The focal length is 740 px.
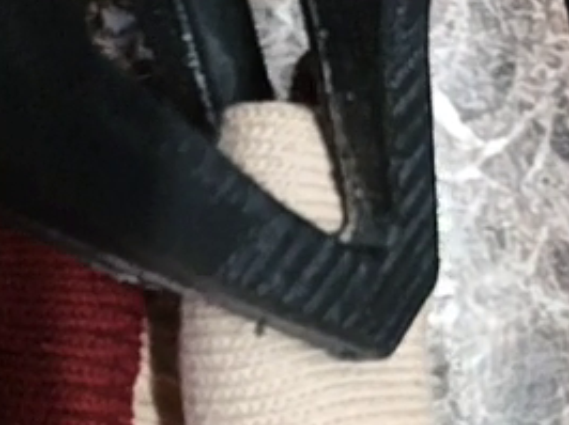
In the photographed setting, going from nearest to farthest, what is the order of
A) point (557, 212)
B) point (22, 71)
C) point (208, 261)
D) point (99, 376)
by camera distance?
point (22, 71) < point (208, 261) < point (99, 376) < point (557, 212)

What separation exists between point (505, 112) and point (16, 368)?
0.086 metres

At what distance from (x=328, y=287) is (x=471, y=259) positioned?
0.159 feet

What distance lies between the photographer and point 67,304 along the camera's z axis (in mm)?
89

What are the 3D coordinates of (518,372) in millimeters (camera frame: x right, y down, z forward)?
(38, 26, 114)

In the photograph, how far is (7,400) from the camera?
3.34 inches

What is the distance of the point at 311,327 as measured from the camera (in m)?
0.074

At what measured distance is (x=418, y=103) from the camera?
76 mm

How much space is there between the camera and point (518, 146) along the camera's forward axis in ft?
0.390

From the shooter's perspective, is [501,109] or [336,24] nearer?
[336,24]

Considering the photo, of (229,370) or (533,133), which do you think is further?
(533,133)

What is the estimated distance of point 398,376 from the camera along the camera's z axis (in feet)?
0.271

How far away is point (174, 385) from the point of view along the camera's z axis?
3.65 inches

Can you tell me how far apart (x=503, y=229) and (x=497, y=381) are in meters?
0.025

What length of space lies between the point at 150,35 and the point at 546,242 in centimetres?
7.4

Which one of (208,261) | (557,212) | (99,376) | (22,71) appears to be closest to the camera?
(22,71)

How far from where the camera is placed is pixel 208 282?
2.42 inches

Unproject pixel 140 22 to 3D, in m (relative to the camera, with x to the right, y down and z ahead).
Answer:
(-0.016, -0.021, 0.080)

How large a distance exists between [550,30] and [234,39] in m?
0.071

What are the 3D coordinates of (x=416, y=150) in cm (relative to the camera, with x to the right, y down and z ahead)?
(1.4, -0.7, 7.9)

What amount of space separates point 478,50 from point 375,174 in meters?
0.053

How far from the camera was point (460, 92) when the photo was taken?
4.69 inches
